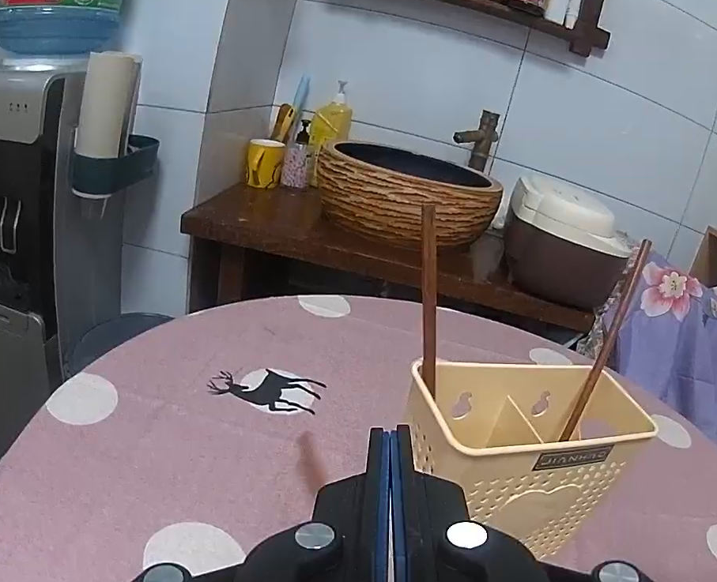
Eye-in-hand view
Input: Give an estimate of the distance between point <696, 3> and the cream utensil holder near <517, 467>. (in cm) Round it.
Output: 141 centimeters.
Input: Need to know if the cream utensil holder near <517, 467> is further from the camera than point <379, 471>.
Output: Yes.
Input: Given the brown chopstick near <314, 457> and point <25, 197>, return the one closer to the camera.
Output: The brown chopstick near <314, 457>.
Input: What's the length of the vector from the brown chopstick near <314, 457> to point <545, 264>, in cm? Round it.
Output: 57 centimeters.
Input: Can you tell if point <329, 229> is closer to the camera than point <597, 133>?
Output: Yes.
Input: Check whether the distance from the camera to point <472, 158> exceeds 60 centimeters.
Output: Yes.
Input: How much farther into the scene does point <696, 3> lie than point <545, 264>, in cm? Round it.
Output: 12 centimeters.
